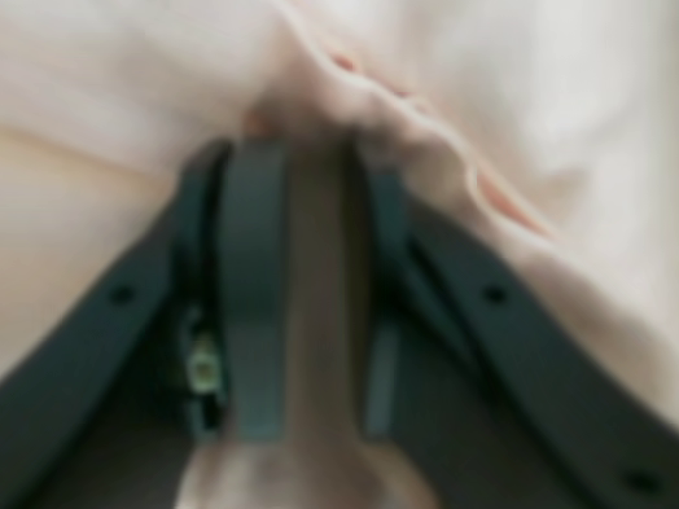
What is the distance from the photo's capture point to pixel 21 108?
0.424ft

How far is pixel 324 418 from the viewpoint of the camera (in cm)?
12.8

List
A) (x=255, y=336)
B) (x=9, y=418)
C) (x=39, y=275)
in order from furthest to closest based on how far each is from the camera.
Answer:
(x=39, y=275)
(x=255, y=336)
(x=9, y=418)

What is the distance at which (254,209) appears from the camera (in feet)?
0.320

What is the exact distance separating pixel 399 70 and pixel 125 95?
4.9 centimetres

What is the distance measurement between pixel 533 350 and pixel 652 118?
0.181ft

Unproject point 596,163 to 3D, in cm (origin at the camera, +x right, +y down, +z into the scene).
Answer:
(4.0, -1.4, 11.3)

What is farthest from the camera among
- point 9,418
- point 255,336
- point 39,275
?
point 39,275

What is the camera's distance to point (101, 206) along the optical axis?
5.14 inches

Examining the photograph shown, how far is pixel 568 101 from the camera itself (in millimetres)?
111

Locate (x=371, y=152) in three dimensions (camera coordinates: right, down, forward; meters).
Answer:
(0.005, -0.017, 0.118)

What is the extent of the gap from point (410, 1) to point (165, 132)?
0.158ft

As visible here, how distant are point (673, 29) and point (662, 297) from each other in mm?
42

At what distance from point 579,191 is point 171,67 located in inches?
2.82

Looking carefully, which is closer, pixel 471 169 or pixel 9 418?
pixel 9 418

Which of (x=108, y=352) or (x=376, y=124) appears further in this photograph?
(x=376, y=124)

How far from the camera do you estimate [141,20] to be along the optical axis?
12.0 centimetres

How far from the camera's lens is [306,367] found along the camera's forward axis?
127 mm

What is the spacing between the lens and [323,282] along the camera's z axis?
0.123 meters

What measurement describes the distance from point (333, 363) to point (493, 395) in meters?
0.055

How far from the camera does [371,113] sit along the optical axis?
0.117 m

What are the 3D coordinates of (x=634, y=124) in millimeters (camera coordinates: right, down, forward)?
(46, -20, 111)
